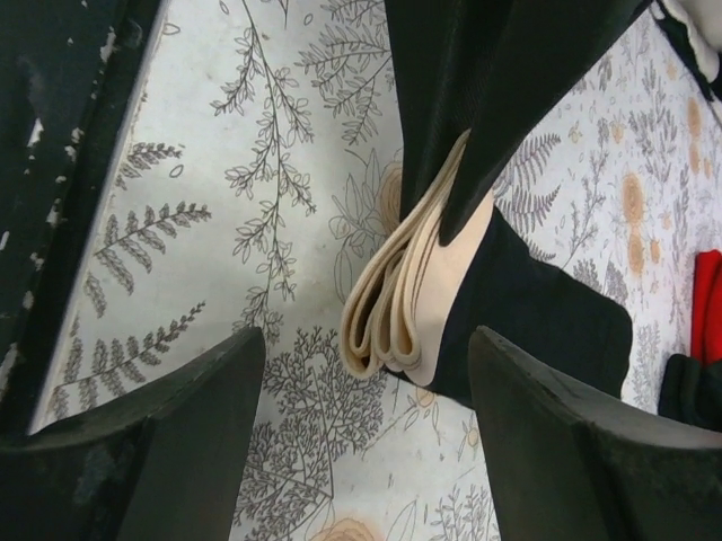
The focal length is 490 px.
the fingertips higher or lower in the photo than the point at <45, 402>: higher
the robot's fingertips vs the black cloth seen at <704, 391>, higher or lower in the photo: higher
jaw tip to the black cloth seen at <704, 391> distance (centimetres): 34.4
